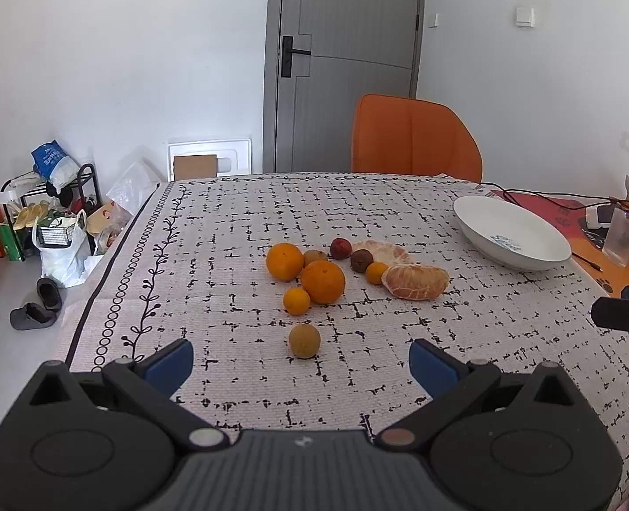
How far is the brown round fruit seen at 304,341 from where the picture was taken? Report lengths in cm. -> About 25.2 centimeters
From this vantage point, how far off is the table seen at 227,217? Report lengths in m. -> About 0.453 meters
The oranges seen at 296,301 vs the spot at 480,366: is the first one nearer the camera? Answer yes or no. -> No
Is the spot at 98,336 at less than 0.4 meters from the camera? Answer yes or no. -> Yes
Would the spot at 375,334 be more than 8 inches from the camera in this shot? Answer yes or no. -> Yes
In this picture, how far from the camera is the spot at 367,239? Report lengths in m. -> About 0.424 meters
